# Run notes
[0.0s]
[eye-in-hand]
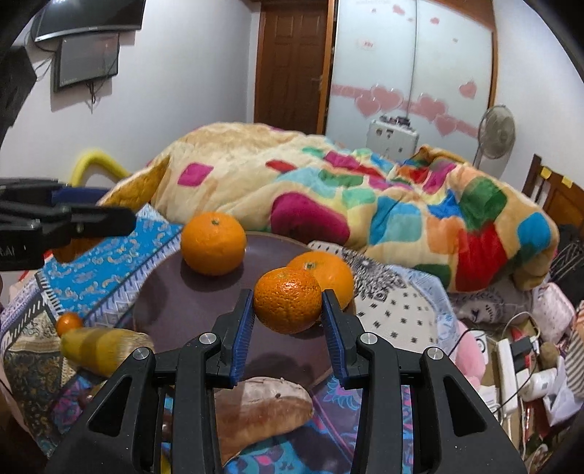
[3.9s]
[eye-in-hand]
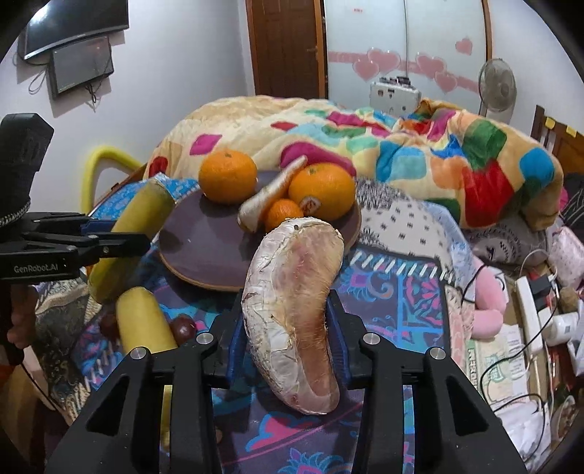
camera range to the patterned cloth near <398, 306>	14.2 cm
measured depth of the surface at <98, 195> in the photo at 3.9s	95.7 cm
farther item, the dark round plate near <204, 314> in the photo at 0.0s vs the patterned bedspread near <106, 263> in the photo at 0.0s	The patterned bedspread
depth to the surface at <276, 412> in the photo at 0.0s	9.5 cm
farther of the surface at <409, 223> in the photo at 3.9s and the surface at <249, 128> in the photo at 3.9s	The surface at <249, 128> in the photo at 3.9s
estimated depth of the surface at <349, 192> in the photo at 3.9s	18.4 cm
